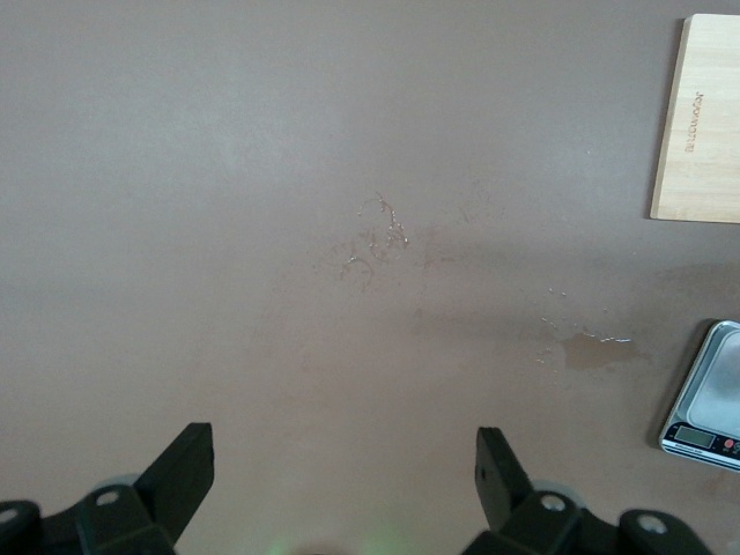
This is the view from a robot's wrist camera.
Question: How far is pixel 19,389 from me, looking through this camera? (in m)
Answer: 0.628

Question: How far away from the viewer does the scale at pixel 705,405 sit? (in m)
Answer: 0.599

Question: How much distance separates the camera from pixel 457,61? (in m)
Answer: 0.543

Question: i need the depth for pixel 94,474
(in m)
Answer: 0.656

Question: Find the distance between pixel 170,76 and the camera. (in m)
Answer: 0.545

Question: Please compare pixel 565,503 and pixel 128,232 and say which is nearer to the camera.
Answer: pixel 565,503

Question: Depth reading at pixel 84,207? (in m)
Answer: 0.576

